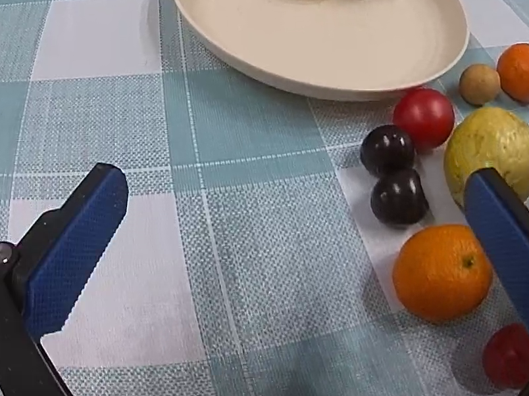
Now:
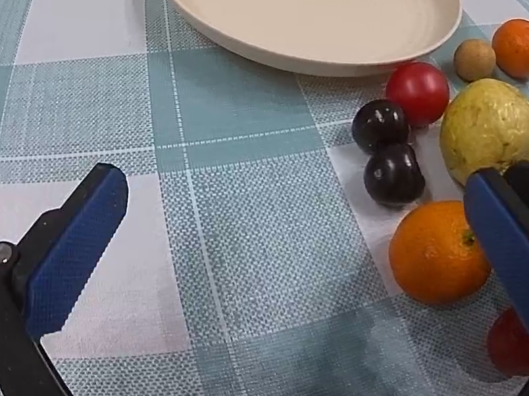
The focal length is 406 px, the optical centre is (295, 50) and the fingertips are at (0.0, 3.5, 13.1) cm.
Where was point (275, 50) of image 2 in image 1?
[286, 75]
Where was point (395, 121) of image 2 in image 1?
[402, 146]
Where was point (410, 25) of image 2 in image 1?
[418, 49]
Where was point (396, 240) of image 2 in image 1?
[400, 259]
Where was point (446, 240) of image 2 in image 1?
[447, 262]
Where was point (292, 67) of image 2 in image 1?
[303, 91]
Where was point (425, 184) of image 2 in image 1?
[428, 208]
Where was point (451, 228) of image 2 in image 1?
[452, 252]
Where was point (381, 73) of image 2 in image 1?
[390, 99]
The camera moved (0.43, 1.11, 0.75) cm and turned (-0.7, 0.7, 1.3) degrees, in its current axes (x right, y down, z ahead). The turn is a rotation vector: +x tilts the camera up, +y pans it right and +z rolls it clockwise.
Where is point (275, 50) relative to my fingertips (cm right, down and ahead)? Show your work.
Match in image 1: (286, 75)
Lens distortion: small
With the camera's turn undone = (286, 75) rotated by (0.7, -0.7, -1.3) degrees = (282, 70)
Disparity in y = 70 − 50 = 20 px
Pixels from centre = 70 − 50 = 20 px
Depth = (focal length × move down − pixels from centre × move ahead) ÷ disparity = (406 × 1.11 − 20 × 0.75) ÷ 20 = (450.66 − 15) ÷ 20 = 435.66 ÷ 20 = 21.8 cm
Right of the camera = (x − centre x) × depth ÷ focal length = (275 − 295) × 21.8 ÷ 406 = -1.1 cm
Down from the camera = (y − centre y) × depth ÷ focal length = (50 − 50) × 21.8 ÷ 406 = 0.0 cm
Offset = (right, down, depth) − fingertips = (-1.1, 0.0, 21.8) − (0.0, 3.5, 13.1) = (-1.1, -3.5, 8.7) cm
Would closing now pinch that exact spot? no
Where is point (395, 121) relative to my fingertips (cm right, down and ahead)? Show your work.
Match in image 1: (402, 146)
Lens distortion: too large to triangulate
Depth by eye ≈ 19.6 cm
Right of the camera ≈ 5.0 cm
Down from the camera ≈ 3.5 cm
Offset = (right, down, depth) − fingertips = (5.0, 3.5, 19.6) − (0.0, 3.5, 13.1) = (5.0, 0.0, 6.5) cm
Would closing now pinch that exact spot? no
